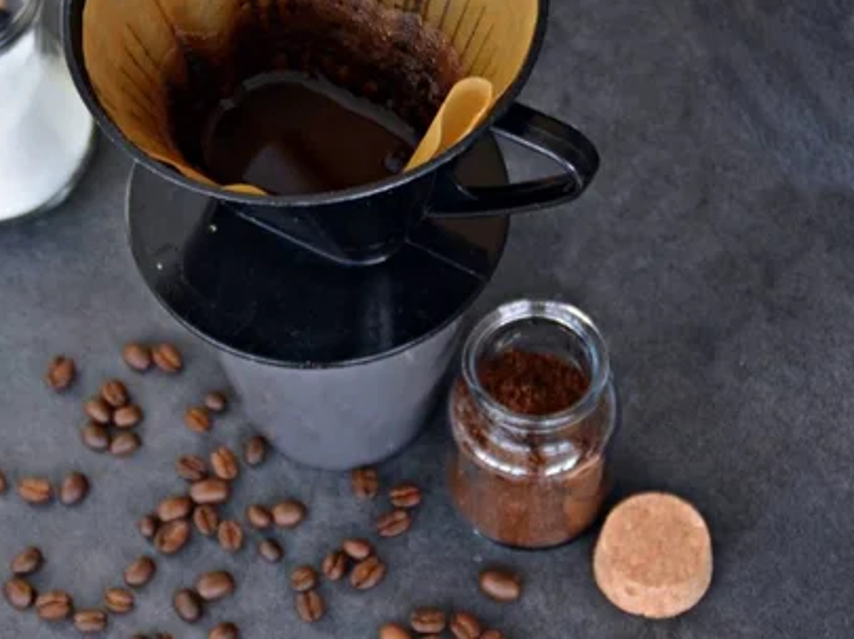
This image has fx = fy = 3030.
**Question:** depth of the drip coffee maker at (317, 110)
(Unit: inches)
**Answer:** It's 34.5 in away.

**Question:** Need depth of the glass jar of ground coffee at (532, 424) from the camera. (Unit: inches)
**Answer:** It's 34.4 in away.

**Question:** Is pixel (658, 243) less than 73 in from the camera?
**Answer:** yes

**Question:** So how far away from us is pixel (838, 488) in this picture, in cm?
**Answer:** Somewhere near 93.0 cm.

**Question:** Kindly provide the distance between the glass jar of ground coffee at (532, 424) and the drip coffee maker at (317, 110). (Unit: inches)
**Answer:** Best guess: 4.3 in.

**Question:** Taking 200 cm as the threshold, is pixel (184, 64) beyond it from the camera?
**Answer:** no

